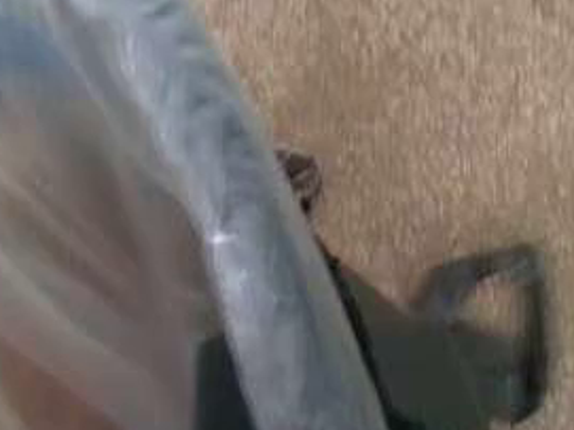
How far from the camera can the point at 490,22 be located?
34.5 cm

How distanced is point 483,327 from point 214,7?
204mm

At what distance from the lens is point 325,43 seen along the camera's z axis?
377 mm

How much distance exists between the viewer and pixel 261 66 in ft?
1.28

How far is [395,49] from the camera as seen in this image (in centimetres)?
36.1

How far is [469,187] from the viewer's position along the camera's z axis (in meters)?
0.34

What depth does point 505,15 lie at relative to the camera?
0.34 meters

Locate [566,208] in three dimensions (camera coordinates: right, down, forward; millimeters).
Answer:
(124, -1, 317)

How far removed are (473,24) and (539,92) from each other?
41 mm

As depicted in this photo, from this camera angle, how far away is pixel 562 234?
316 millimetres

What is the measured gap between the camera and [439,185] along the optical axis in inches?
13.41

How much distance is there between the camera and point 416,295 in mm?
335

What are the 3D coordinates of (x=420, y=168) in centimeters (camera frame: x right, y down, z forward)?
(6.5, -1.6, 34.6)

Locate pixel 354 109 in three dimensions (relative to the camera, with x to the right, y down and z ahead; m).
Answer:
(0.034, -0.040, 0.364)
